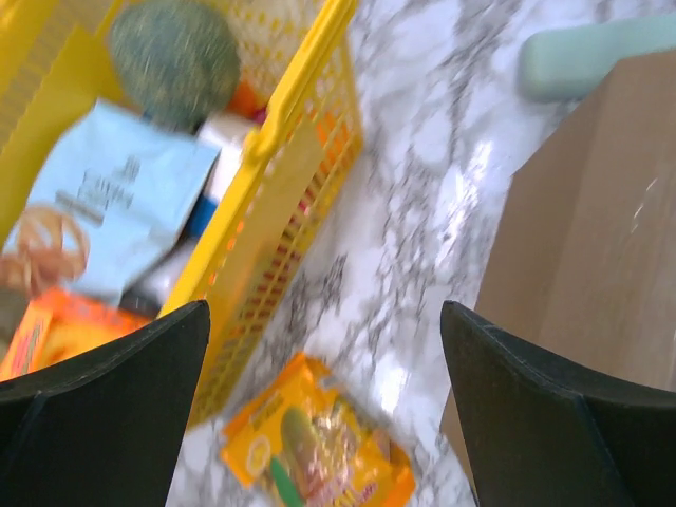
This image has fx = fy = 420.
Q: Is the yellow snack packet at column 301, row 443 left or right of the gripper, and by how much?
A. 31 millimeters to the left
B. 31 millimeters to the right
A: A
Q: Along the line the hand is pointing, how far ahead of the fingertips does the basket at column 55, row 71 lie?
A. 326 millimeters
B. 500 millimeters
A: A
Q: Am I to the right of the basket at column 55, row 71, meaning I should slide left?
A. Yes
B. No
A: A
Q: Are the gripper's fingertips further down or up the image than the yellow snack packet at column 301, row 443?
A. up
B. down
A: A
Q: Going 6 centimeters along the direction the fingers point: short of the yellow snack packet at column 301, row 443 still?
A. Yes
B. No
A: B
